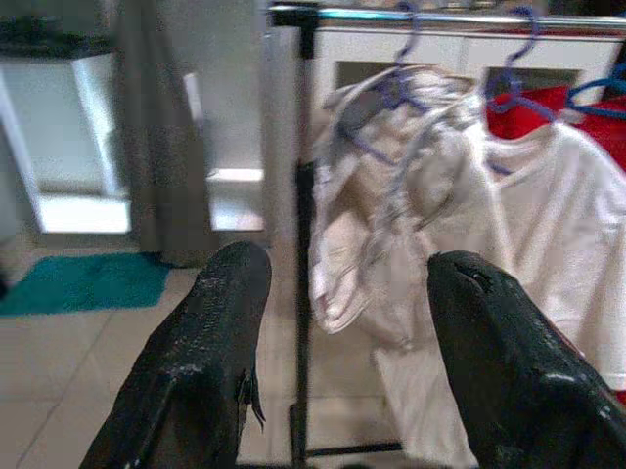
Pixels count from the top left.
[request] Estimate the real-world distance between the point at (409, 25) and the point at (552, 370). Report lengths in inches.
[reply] 16in
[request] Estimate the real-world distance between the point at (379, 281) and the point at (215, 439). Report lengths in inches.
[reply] 16in
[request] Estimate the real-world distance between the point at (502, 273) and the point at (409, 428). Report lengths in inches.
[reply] 19in
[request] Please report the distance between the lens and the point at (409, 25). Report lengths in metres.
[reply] 0.40m
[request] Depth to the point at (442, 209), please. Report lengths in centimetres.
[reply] 39cm
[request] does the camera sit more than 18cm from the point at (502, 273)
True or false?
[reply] false
